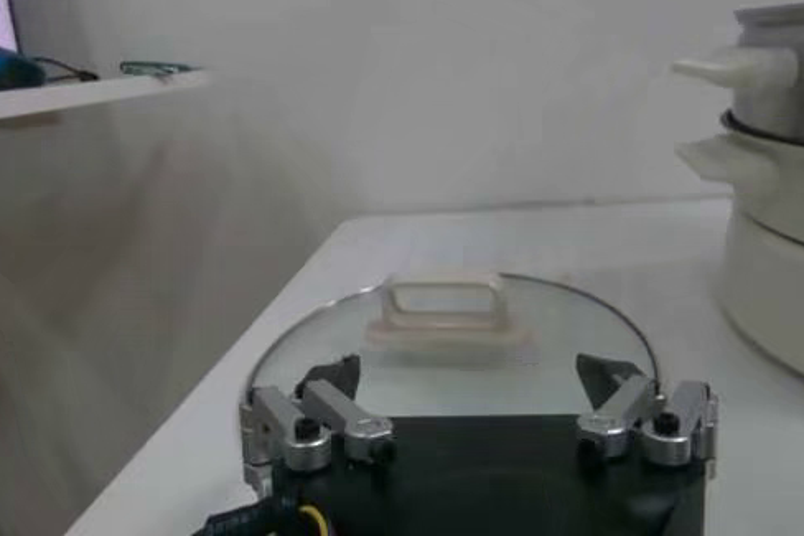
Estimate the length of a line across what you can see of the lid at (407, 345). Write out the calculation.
True size ≈ 28.7 cm
Opposite edges: (270, 348), (646, 342)
Size in pixels = √((646 − 270)² + (348 − 342)²) = 376 px
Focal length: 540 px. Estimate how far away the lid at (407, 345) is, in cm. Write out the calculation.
Distance = focal length × true size ÷ size in pixels = 540 × 28.7 ÷ 376 = 41.2 cm
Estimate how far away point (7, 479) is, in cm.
101.2
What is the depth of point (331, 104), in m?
0.701
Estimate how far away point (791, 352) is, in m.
0.326
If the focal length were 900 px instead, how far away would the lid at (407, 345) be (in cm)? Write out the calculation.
Distance = focal length × true size ÷ size in pixels = 900 × 28.7 ÷ 376 = 68.7 cm
